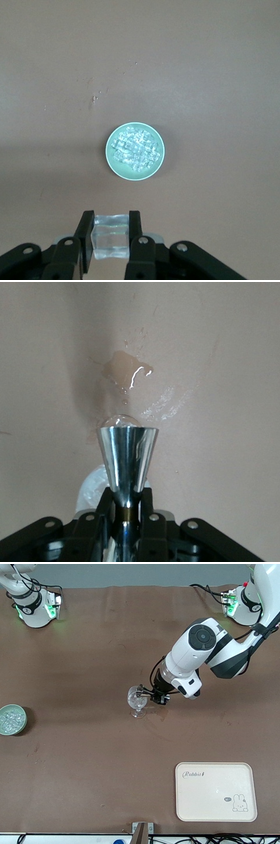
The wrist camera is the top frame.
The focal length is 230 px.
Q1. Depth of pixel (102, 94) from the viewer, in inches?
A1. In this image, the depth of pixel (102, 94) is roughly 21.7 inches.

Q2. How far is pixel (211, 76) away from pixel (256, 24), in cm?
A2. The actual distance between pixel (211, 76) and pixel (256, 24) is close to 15.9 centimeters.

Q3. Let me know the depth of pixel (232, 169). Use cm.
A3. Pixel (232, 169) is at a depth of 58.3 centimeters.

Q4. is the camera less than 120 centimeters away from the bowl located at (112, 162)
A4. yep

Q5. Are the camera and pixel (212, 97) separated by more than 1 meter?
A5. nope

